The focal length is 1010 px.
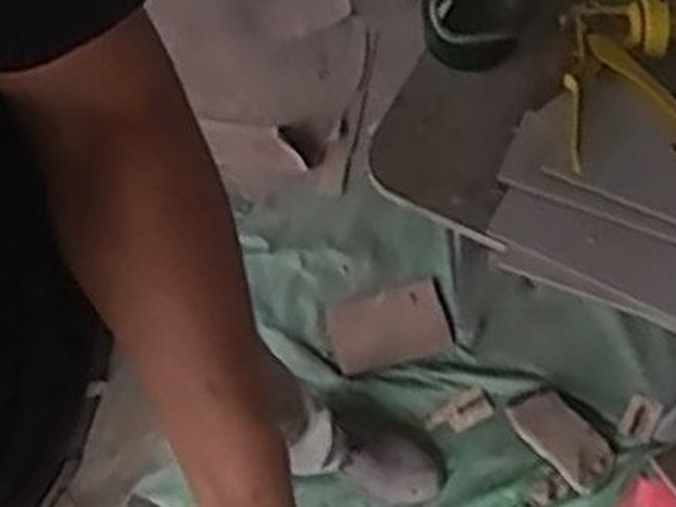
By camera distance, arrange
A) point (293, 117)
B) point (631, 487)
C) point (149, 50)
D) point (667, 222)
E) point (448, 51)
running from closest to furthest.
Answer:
point (149, 50) → point (667, 222) → point (448, 51) → point (631, 487) → point (293, 117)

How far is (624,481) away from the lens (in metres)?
1.495

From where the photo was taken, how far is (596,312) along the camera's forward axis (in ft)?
5.305

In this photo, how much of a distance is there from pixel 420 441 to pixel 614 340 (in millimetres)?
349

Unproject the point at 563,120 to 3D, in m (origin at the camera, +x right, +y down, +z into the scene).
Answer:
(0.207, -0.122, 0.928)

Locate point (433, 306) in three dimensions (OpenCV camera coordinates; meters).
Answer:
(0.154, 0.085, 1.623)

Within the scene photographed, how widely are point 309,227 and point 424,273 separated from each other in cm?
20.8

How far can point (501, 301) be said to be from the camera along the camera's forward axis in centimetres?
162.0

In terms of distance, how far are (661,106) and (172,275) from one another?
1.821 ft

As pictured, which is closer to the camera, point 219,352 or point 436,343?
point 219,352

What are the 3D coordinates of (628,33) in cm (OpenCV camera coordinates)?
(26.5, -20.0, 92.8)

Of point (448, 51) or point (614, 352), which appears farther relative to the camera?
point (614, 352)

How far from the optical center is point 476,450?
155.5cm

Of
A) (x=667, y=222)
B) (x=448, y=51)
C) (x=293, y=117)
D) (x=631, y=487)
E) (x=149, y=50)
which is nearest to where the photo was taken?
(x=149, y=50)

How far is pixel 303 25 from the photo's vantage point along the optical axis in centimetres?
184.3

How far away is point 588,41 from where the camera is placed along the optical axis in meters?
0.935

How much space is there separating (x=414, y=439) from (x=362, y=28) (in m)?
0.758

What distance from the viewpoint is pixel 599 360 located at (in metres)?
1.574

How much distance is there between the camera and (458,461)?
5.100 feet

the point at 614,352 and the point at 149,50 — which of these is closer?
the point at 149,50

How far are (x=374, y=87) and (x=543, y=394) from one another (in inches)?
25.34

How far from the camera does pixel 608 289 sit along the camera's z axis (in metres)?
0.898

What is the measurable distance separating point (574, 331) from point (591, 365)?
2.48 inches
